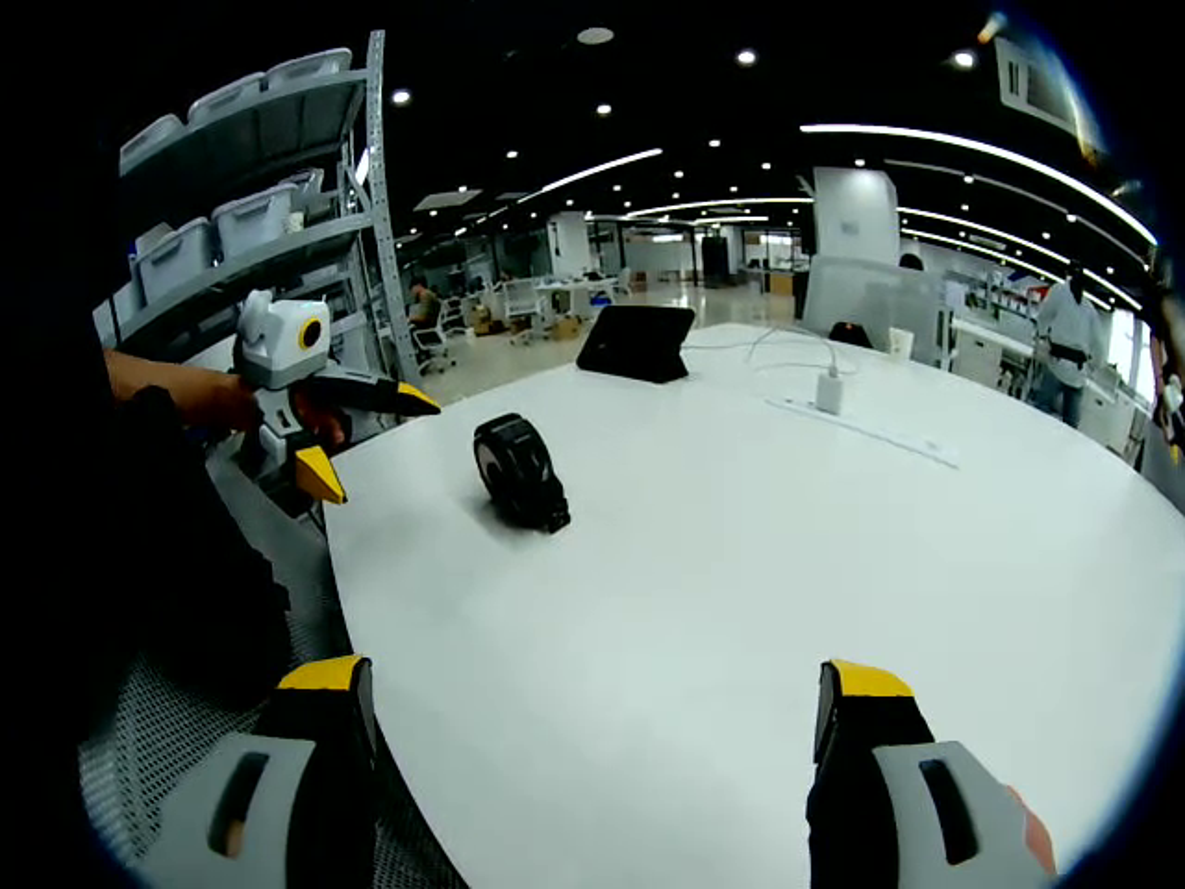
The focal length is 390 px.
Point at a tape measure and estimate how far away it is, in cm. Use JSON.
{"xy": [511, 454], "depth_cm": 31.6}
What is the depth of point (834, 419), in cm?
46.7
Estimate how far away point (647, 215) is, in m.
4.721
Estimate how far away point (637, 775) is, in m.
0.151
